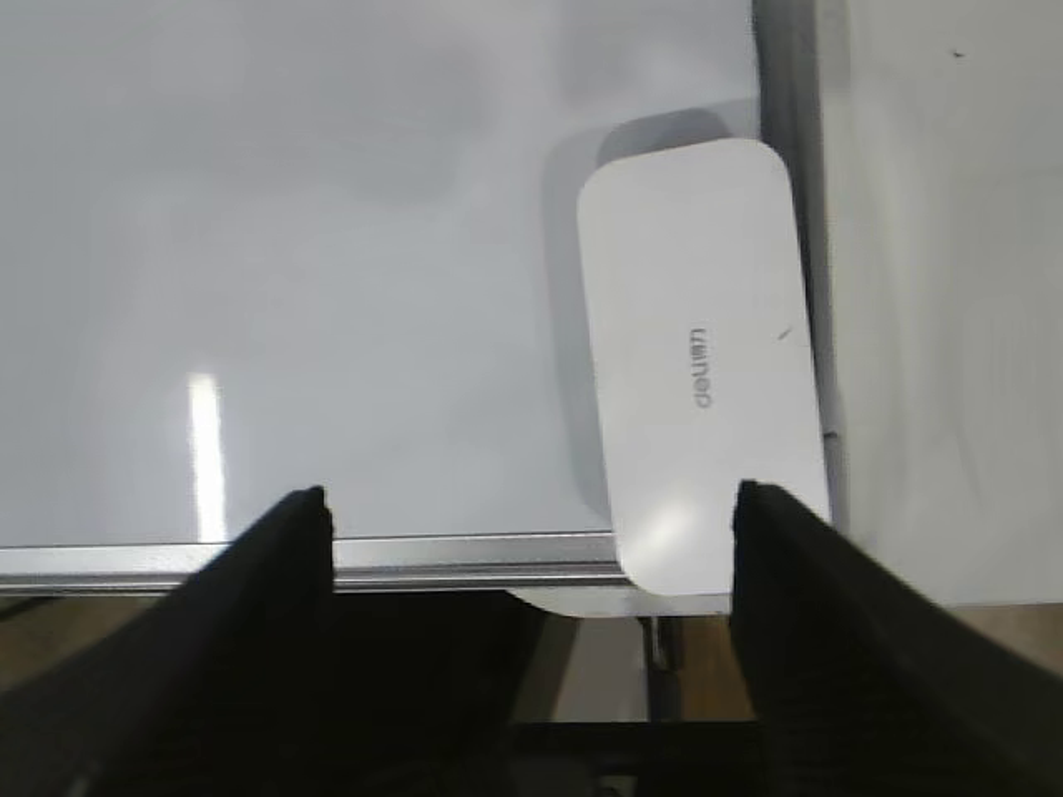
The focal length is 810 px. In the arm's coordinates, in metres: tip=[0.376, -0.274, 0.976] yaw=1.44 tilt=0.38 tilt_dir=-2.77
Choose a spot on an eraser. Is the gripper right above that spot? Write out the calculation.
Eraser: at (701, 356)
Going straight down, the gripper lands at: (596, 415)
Error right in the image: about 0.030 m
Error up in the image: about 0.018 m
Image right, in the arm's axes = (cos(yaw), sin(yaw)) = (cos(1.44), sin(1.44)) = (0.130, 0.991)
Image up, in the arm's axes = (-sin(yaw), cos(yaw)) = (-0.991, 0.130)
Move = error right * image right + error up * image up = 0.030 * (0.130, 0.991) + 0.018 * (-0.991, 0.130) = (-0.014, 0.032) m
Goal = tip + move = (0.376, -0.274) + (-0.014, 0.032) = (0.362, -0.242) m
Distance to move = sqrt((-0.014)^2 + 0.032^2) = 0.035 m
Lined up (within 0.02 m)? 0.035 >= 0.02, so no
